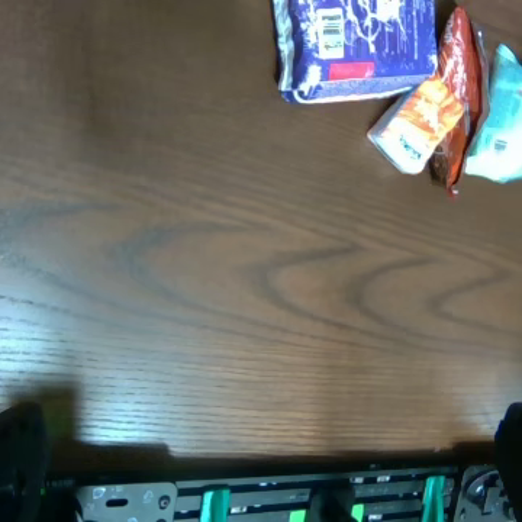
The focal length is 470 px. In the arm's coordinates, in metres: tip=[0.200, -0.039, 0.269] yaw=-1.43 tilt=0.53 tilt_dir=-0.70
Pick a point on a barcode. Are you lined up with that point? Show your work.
Barcode: at (329, 28)
Spot straight below the gripper: (117, 267)
Error right in the image ≈ 0.145 m
Error up in the image ≈ 0.174 m
Image right, in the arm's axes = (cos(yaw), sin(yaw)) = (cos(-1.43), sin(-1.43)) = (0.140, -0.990)
Image up, in the arm's axes = (-sin(yaw), cos(yaw)) = (0.990, 0.140)
Move = error right × image right + error up × image up = 0.145 × (0.140, -0.990) + 0.174 × (0.990, 0.140) = (0.193, -0.119) m
Target = tip + move = (0.200, -0.039) + (0.193, -0.119) = (0.393, -0.158) m
Length of the move = √(0.193² + (-0.119)²) = 0.227 m
Lined up (within 0.02 m)? 0.227 ≥ 0.02, so no
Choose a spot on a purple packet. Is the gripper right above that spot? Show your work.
Purple packet: at (358, 45)
Spot straight below the gripper: (117, 267)
Error right in the image ≈ 0.169 m
Error up in the image ≈ 0.166 m
Image right, in the arm's axes = (cos(yaw), sin(yaw)) = (cos(-1.43), sin(-1.43)) = (0.140, -0.990)
Image up, in the arm's axes = (-sin(yaw), cos(yaw)) = (0.990, 0.140)
Move = error right × image right + error up × image up = 0.169 × (0.140, -0.990) + 0.166 × (0.990, 0.140) = (0.188, -0.144) m
Target = tip + move = (0.200, -0.039) + (0.188, -0.144) = (0.388, -0.183) m
Length of the move = √(0.188² + (-0.144)²) = 0.237 m
Lined up (within 0.02 m)? 0.237 ≥ 0.02, so no
